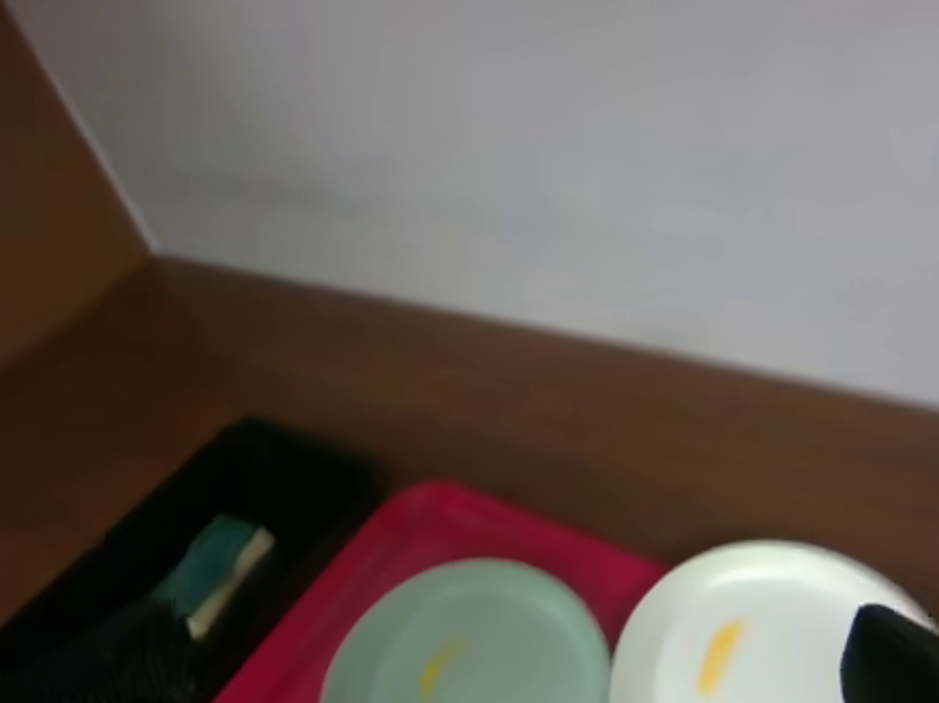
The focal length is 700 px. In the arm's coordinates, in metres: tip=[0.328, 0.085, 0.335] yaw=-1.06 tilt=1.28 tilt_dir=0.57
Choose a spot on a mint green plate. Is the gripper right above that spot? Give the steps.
Mint green plate: at (464, 684)
Going straight down, the gripper lands: below the image
Gap right in the image: about -0.099 m
Gap up in the image: about 0.161 m
Image right, in the arm's axes = (cos(yaw), sin(yaw)) = (cos(-1.06), sin(-1.06)) = (0.489, -0.872)
Image up, in the arm's axes = (-sin(yaw), cos(yaw)) = (0.872, 0.489)
Move = gap right * image right + gap up * image up = -0.099 * (0.489, -0.872) + 0.161 * (0.872, 0.489) = (0.092, 0.165) m
Target = tip + move = (0.328, 0.085) + (0.092, 0.165) = (0.420, 0.250) m
Length of the move = sqrt(0.092^2 + 0.165^2) = 0.189 m
Lined up (within 0.02 m)? 0.189 >= 0.02, so no
